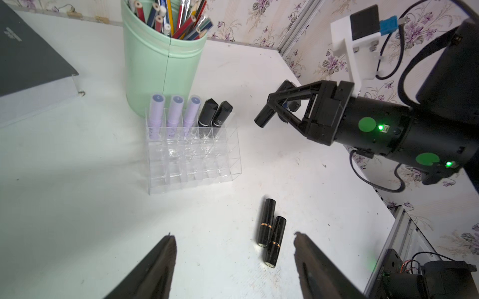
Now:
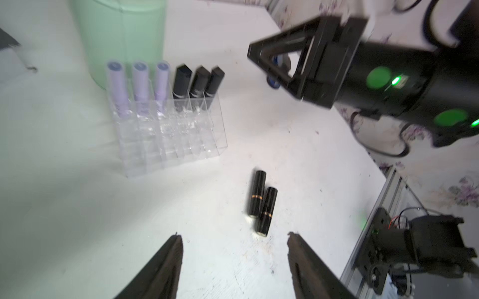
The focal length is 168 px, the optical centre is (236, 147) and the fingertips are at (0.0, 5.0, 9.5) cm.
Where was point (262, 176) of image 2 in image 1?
[272, 205]
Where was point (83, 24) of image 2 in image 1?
[134, 62]
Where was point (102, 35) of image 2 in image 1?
[148, 72]
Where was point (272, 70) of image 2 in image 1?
[286, 113]
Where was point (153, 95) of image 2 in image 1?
[182, 123]
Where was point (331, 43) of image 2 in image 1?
[329, 99]
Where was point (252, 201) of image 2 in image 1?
[261, 229]
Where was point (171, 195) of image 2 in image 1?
[185, 215]
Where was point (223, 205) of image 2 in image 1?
[233, 231]
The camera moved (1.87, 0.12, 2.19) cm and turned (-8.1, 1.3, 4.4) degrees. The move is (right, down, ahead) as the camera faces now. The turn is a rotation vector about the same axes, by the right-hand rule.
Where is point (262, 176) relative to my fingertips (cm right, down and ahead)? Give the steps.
Match in image 1: (272, 205)
Lens distortion: small
With the camera's turn undone = (272, 205) rotated by (8.1, -1.3, -4.4) degrees = (270, 177)
Shift in x = 270 - 262 = 8 px, too small to triangulate
Depth by eye ~ 30.6 cm
Right of the camera ~ 4.8 cm
Down from the camera ~ 5.0 cm
From the fingertips = (right, down, depth) - fingertips = (4.8, 5.0, 30.6) - (0.0, 5.0, 9.5) = (4.8, 0.0, 21.1) cm
Between the fingers? no
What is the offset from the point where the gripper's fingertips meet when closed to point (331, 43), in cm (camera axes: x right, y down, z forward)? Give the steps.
Match in image 1: (329, 99)
Lens distortion: small, but non-square pixels can throw off triangulation
Depth by eye ~ 13.0 cm
Right of the camera ~ 7.4 cm
Down from the camera ~ -7.6 cm
From the fingertips = (right, down, depth) - fingertips = (7.4, -7.6, 13.0) - (0.0, 5.0, 9.5) = (7.4, -12.6, 3.5) cm
Between the fingers? no
